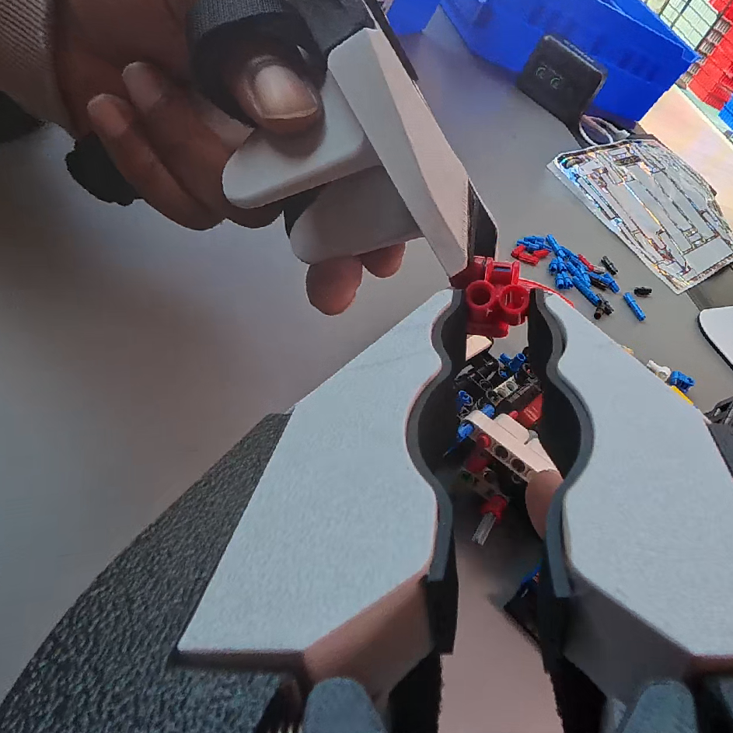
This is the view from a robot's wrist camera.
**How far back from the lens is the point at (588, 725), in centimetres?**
20.4 cm, roughly.

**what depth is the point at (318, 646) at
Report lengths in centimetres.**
I'd say 6.7 cm.

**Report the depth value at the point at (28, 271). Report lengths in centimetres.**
That's 25.9 cm.

